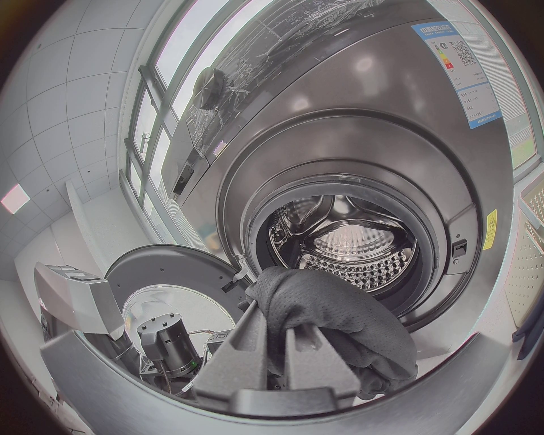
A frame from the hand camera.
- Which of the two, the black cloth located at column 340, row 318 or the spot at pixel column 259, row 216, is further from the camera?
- The spot at pixel column 259, row 216 is further away.
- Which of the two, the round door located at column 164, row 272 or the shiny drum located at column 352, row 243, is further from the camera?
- The shiny drum is further away.
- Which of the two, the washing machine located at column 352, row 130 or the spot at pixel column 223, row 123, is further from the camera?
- The spot at pixel column 223, row 123 is further away.
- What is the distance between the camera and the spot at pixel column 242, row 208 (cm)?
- It's roughly 24.8 cm from the lens.
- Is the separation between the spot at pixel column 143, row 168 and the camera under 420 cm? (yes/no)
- yes
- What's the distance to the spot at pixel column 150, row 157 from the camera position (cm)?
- Looks like 172.8 cm.
